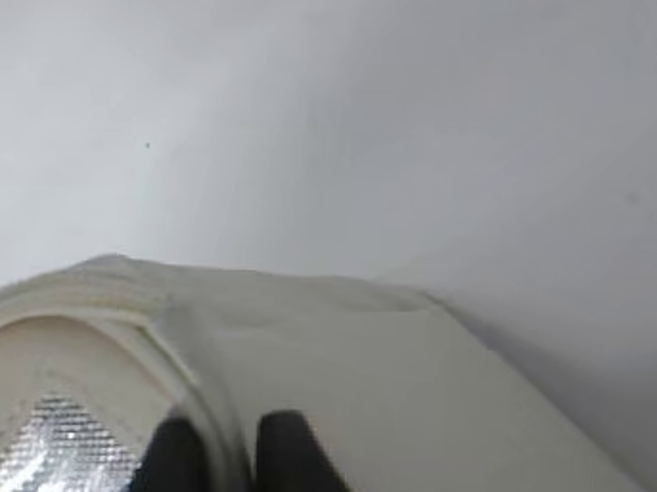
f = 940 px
### How far is pixel (646,62) away from pixel (652,159), in cm? A rough figure will do.
2 cm

### I want to know how far pixel (110,182) is from the camera. [cm] A rough figure will do.
28 cm

### Please give distance of pixel (453,267) from pixel (317,171). [cm] A rough figure will do.
4 cm

### Looking at this photo, would you say pixel (317,171) is nearer to the camera than pixel (652,159)? Return a boolean.
false

### distance from camera to pixel (544,314), in cm? A rough figure will do.
22 cm

### Tell me how far into the scene pixel (646,62) sits, measured from the camera. [cm] A rough figure will do.
21 cm

### Roughly how far is pixel (562,161) from pixel (110,182) in the actual scene, in cm? A rough figure will do.
13 cm

